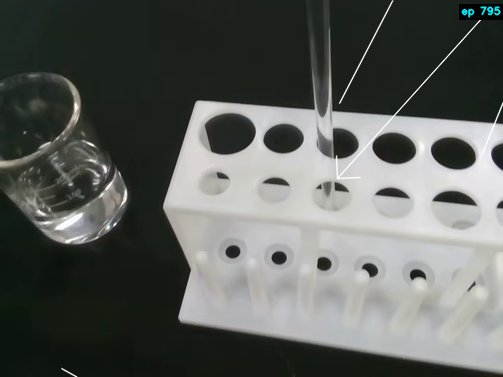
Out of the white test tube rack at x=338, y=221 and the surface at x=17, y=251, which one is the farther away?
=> The surface at x=17, y=251
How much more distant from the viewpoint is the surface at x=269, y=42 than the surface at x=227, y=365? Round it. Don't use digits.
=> Fourteen centimetres
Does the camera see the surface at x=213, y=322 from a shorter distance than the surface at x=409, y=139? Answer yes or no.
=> No
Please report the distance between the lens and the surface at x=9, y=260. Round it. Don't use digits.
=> Thirty-three centimetres
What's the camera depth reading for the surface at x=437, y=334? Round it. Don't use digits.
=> Twenty-seven centimetres
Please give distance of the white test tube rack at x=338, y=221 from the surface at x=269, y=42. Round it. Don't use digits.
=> Twenty-five centimetres
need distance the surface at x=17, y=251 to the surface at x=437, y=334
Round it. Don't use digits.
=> Twenty-seven centimetres
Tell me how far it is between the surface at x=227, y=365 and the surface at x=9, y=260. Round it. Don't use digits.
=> Seventeen centimetres
